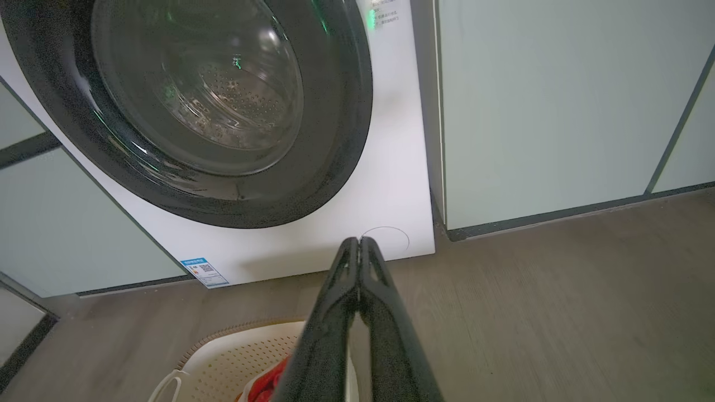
How far back from the lens is the spot at pixel [482, 38]?
382 millimetres
Give me the range from the camera to the spot at pixel [352, 206].
551 millimetres
Checking: how far is the basket at [234, 358] from my camera right now?
479 millimetres
How far does the camera sit from the spot at pixel [610, 382]?
399 millimetres
At what distance from the camera does the spot at pixel [580, 313] appear?
485 millimetres
